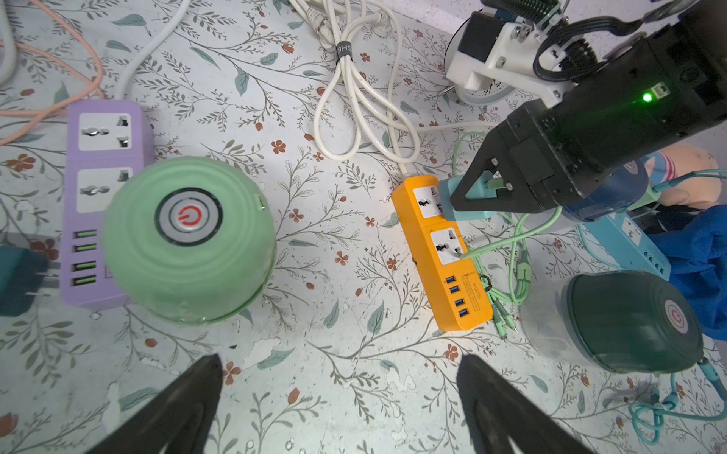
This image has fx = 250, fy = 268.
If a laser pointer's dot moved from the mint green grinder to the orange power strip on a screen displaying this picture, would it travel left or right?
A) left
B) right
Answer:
B
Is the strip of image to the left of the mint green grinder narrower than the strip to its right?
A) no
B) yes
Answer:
B
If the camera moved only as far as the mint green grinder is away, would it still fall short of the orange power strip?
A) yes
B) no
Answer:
A
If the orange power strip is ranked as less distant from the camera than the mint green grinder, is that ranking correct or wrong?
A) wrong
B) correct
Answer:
A
